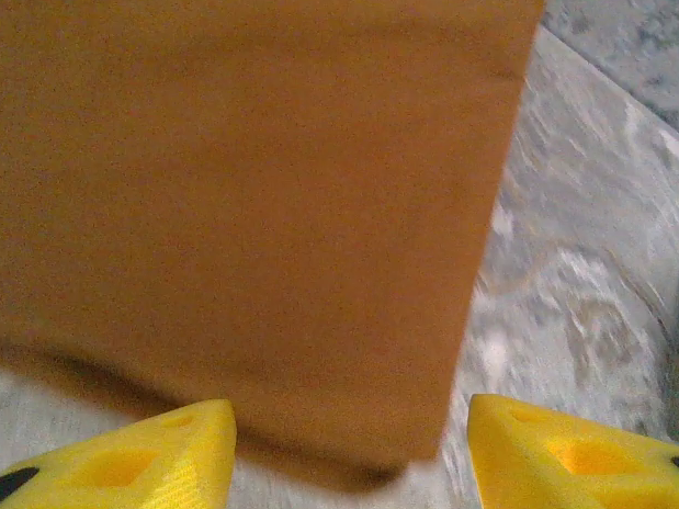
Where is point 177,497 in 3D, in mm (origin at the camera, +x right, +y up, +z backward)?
(-25, -37, -64)

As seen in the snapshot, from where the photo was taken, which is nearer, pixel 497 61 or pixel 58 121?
pixel 58 121

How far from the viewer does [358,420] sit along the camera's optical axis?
14.2 centimetres

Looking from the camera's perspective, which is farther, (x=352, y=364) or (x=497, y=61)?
(x=497, y=61)

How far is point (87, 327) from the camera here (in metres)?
0.113

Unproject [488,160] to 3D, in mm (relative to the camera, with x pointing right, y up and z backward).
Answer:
(61, 38, -176)

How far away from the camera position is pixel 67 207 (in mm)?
116

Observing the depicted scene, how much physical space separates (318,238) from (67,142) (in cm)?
7.7

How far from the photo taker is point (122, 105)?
0.124m

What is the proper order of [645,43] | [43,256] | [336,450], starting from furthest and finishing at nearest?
[645,43] > [336,450] > [43,256]

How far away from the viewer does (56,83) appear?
118mm

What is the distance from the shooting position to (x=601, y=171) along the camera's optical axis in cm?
23.4

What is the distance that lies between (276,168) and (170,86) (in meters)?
0.040

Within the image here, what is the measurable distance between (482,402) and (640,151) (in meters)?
0.233

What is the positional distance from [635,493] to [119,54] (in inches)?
6.03

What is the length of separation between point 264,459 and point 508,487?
0.092m

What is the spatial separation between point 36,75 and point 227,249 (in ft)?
0.226

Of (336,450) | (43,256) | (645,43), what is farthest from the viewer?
(645,43)

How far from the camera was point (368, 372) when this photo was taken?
5.58 inches

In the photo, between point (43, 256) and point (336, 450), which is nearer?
point (43, 256)

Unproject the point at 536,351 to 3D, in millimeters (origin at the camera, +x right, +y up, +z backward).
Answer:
(100, -49, -215)

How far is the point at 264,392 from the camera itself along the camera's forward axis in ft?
0.426

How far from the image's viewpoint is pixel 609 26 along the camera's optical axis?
0.232 meters
